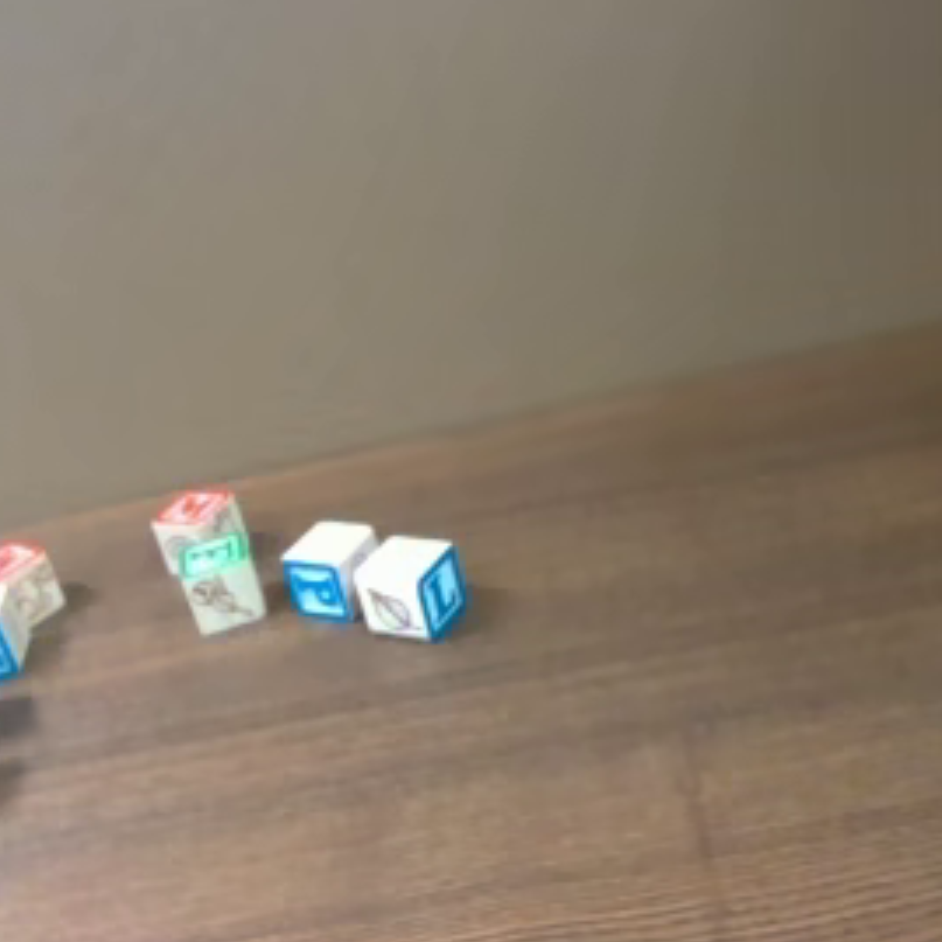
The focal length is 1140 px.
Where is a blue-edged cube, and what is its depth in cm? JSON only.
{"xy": [334, 544], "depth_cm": 48.8}
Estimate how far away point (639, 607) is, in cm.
45.0
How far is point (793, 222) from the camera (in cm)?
60.7
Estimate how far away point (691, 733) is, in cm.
37.9
